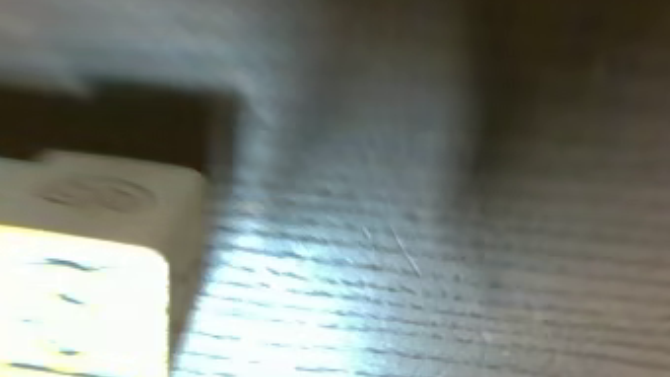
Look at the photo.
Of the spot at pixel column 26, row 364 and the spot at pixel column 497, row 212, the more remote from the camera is the spot at pixel column 497, row 212.
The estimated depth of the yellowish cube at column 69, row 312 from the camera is 0.09 meters.
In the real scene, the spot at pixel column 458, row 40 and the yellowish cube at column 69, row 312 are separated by 0.07 meters, point to point.
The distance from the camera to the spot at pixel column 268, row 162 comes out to 0.12 meters.
